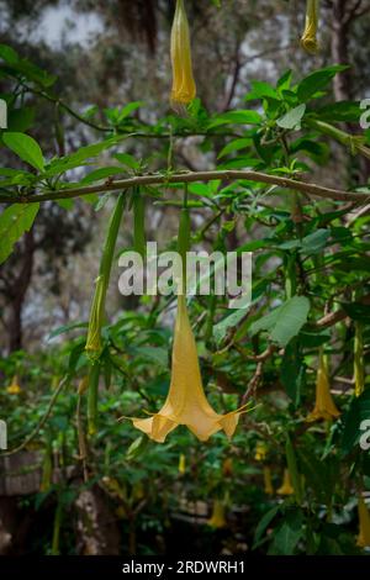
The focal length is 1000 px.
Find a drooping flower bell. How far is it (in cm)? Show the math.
Position in the image: (186, 393)
Opposite edges: (180, 295), (200, 439)
Size in pixels = sqrt((200 - 180)**2 + (439 - 295)**2) = 145 px
Actual size ~ 15.6 cm
Depth = focal length * actual size / size in pixels = 1000 * 15.6 / 145 = 107.6 cm
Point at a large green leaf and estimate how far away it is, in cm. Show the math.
Position in the image: (284, 320)
Opposite edges: (252, 333), (308, 304)
Size in pixels = sqrt((308 - 252)**2 + (333 - 304)**2) = 63 px
Actual size ~ 8.5 cm
Depth = focal length * actual size / size in pixels = 1000 * 8.5 / 63 = 134.9 cm
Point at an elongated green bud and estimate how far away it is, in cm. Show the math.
Position in the image: (102, 283)
Opposite edges: (90, 358), (121, 194)
Size in pixels = sqrt((121 - 90)**2 + (358 - 194)**2) = 167 px
Actual size ~ 18.4 cm
Depth = focal length * actual size / size in pixels = 1000 * 18.4 / 167 = 110.2 cm
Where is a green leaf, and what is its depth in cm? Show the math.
Position in the image: (292, 372)
Opposite edges: (292, 341), (295, 406)
Size in pixels = sqrt((295 - 292)**2 + (406 - 341)**2) = 65 px
Actual size ~ 9.5 cm
Depth = focal length * actual size / size in pixels = 1000 * 9.5 / 65 = 146.2 cm
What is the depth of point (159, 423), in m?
1.06
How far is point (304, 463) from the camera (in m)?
1.64
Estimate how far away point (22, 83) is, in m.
1.61
